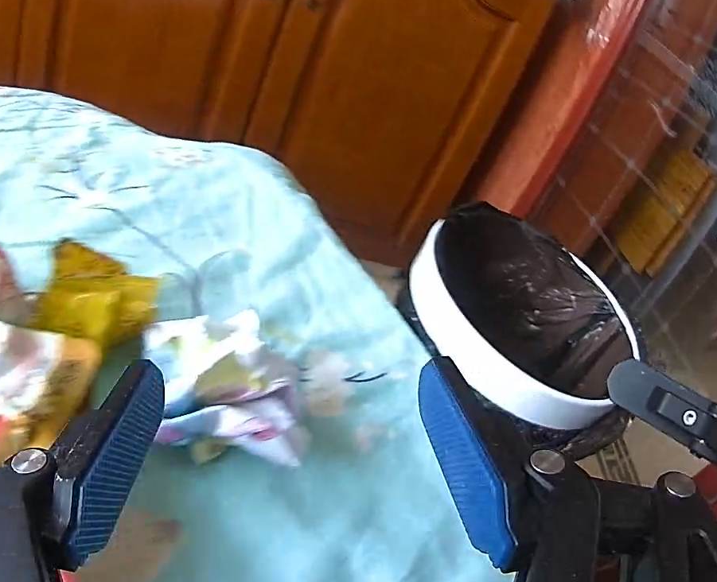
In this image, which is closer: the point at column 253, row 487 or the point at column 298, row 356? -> The point at column 253, row 487.
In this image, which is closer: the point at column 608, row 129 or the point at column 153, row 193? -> The point at column 153, row 193.
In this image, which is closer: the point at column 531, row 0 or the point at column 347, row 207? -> The point at column 531, row 0.
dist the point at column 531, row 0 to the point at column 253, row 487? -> 88.9 cm.
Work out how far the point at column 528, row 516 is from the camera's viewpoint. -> 7.3 cm.
